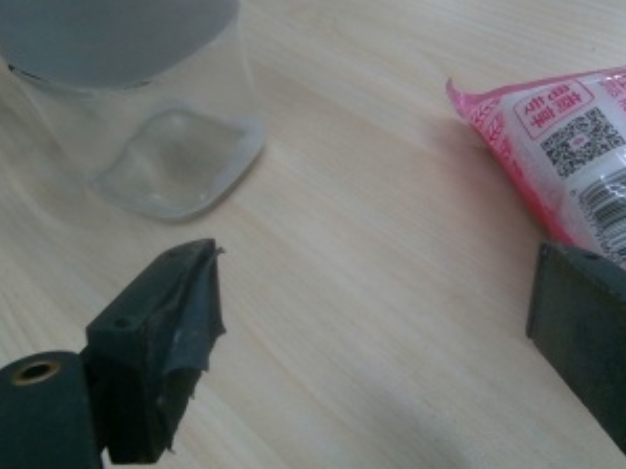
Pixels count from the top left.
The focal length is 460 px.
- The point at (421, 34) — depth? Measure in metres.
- It's roughly 0.277m from the lens.
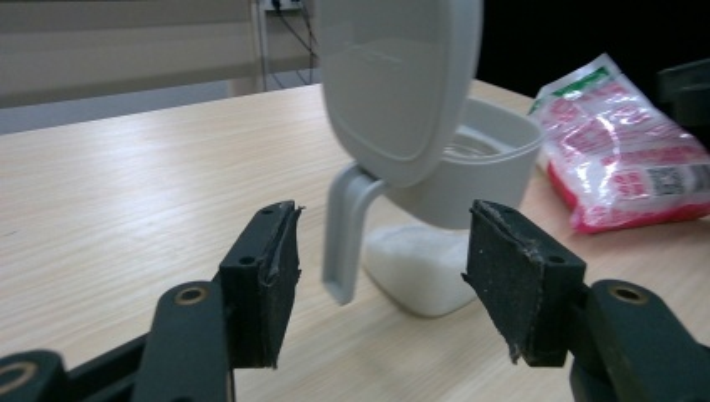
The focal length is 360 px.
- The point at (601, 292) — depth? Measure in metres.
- It's roughly 0.065m from the lens.
